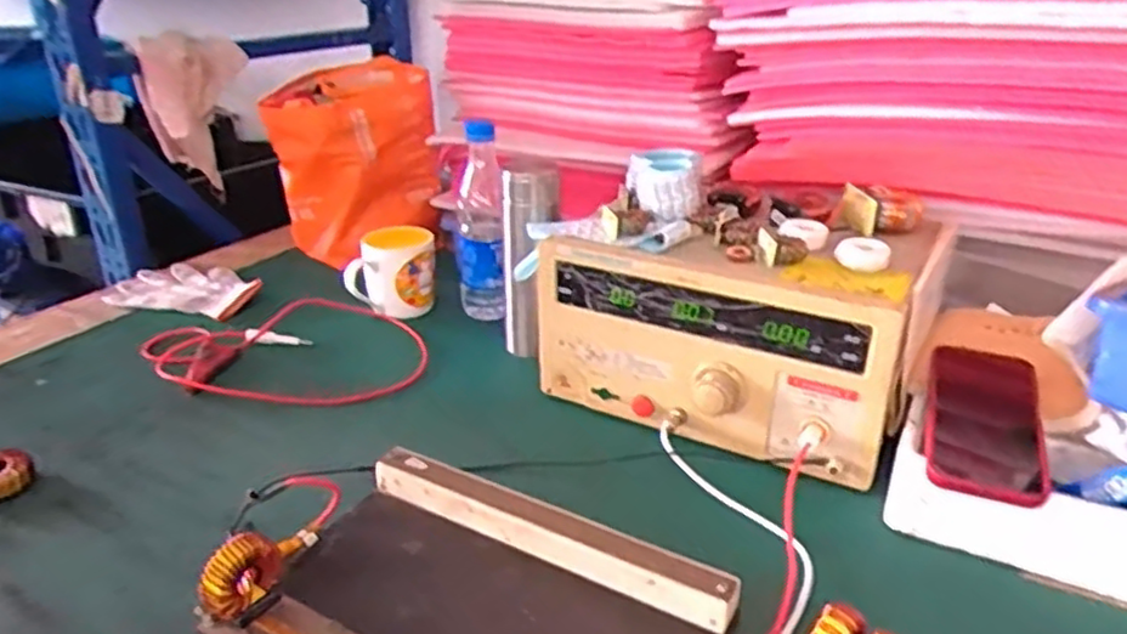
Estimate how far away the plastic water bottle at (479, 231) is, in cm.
92.2
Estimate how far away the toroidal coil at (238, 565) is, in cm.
50.8
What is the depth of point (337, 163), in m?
1.03
